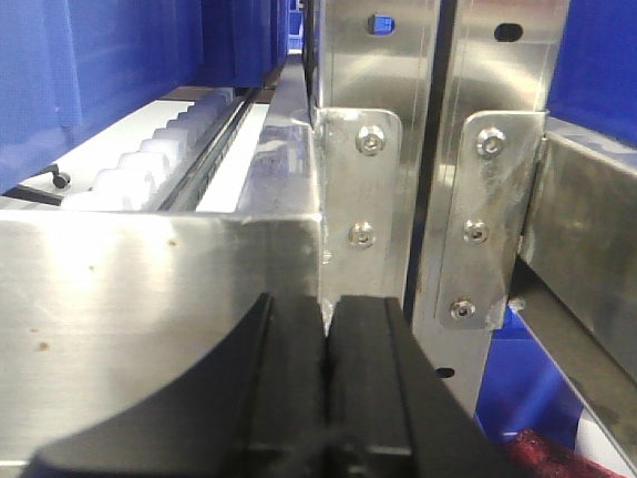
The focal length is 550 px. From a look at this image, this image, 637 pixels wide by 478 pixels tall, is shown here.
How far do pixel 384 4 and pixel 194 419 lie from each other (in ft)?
0.688

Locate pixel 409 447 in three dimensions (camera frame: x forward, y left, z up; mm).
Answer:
(67, -11, -25)

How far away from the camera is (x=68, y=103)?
0.840ft

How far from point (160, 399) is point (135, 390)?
0.072 meters

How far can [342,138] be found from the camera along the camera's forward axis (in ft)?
0.767

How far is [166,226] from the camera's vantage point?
129 mm

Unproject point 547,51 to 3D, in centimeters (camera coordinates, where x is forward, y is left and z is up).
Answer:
(24.7, -10.4, 8.5)

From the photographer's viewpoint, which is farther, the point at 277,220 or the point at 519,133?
the point at 519,133

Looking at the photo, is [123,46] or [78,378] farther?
[123,46]

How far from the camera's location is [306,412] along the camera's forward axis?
0.247 feet

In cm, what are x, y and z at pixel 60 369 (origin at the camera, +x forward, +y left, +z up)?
(13.7, 6.3, -3.2)

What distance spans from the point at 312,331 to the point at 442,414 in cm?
3.0

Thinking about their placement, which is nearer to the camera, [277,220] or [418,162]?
[277,220]

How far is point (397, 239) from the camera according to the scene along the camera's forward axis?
0.922 feet

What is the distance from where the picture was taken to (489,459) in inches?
2.53

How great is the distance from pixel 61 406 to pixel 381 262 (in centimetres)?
19.0

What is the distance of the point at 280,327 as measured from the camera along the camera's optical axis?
0.322ft

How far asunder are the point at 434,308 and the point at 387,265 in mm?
35

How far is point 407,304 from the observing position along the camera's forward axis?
312mm

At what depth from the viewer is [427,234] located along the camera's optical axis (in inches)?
10.56

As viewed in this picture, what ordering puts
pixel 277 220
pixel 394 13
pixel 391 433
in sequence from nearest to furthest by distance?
pixel 391 433
pixel 277 220
pixel 394 13

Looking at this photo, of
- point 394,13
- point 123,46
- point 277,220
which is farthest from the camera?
point 123,46

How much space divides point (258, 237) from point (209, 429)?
0.232 feet
